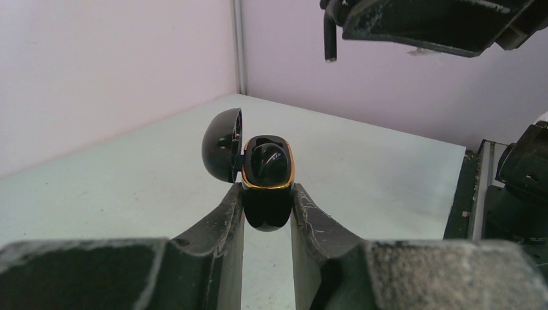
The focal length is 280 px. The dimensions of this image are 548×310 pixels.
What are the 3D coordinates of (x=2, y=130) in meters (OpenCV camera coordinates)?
(-0.501, -0.047, 0.505)

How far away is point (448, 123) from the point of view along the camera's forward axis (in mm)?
661

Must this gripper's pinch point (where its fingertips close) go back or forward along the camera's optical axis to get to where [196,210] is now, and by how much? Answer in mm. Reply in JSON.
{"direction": "forward", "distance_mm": 292}

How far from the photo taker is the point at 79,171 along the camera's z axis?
21.25 inches

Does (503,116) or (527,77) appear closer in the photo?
(527,77)

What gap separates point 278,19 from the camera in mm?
803

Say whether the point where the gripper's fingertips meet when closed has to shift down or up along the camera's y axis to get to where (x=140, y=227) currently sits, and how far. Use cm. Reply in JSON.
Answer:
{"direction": "down", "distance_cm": 8.9}

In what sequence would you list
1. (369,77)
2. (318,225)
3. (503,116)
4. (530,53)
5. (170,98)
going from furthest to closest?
(170,98) > (369,77) > (503,116) > (530,53) > (318,225)

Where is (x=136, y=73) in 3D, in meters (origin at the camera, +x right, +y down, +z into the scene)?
(-0.341, -0.199, 0.672)

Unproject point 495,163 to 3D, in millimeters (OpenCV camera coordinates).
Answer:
(443, 15, 553)

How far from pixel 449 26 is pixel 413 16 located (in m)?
0.021

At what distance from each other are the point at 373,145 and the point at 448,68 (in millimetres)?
239

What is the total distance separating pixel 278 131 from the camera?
0.694m

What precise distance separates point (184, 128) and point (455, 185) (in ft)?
2.010

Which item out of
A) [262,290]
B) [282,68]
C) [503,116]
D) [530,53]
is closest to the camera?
[262,290]

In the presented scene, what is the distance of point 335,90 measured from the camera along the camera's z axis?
2.599 feet

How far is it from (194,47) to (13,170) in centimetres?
50.3

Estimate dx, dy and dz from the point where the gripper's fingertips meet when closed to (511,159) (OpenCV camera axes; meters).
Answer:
(0.289, -0.013, 0.185)

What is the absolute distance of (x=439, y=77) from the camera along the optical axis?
2.074ft

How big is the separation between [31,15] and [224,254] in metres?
0.658

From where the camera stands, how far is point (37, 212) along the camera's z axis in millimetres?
439

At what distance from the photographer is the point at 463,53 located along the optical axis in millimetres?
139

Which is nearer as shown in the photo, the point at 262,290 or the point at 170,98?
the point at 262,290

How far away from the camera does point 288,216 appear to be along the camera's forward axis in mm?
118

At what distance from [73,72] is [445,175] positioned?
0.768 metres

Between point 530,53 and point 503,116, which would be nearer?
point 530,53

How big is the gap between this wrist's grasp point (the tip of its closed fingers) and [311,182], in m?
0.362
